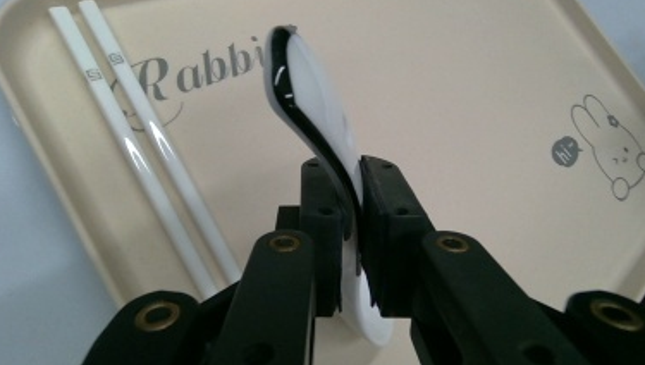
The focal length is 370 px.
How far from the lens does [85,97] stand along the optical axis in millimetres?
147

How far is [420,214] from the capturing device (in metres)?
0.08

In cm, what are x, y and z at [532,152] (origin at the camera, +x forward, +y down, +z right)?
(23.9, -1.9, 13.4)

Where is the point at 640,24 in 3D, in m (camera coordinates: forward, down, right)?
(0.365, -0.154, 0.311)

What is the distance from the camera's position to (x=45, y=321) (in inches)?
4.80

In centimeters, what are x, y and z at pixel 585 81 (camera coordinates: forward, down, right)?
(29.1, -7.9, 20.6)

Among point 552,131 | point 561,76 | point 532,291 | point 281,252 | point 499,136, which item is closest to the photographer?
point 281,252

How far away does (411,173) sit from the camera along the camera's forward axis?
0.20m

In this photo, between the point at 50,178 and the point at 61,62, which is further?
the point at 61,62

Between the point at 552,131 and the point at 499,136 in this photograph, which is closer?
the point at 499,136

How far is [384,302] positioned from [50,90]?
147 millimetres

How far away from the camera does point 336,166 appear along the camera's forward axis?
0.09 m

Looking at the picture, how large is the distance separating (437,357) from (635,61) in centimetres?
39.7

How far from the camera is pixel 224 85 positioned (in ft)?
0.56

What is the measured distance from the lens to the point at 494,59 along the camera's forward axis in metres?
0.26

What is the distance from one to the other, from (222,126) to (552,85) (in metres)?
0.24

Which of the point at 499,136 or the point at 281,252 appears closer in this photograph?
the point at 281,252

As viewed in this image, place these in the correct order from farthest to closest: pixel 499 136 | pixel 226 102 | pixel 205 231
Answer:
1. pixel 499 136
2. pixel 226 102
3. pixel 205 231

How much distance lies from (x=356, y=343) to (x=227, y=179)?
3.43 inches

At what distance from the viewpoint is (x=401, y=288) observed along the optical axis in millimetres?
83

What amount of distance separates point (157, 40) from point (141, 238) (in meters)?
0.09

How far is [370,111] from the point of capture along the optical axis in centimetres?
19.9

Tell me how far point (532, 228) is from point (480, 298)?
18.4 cm
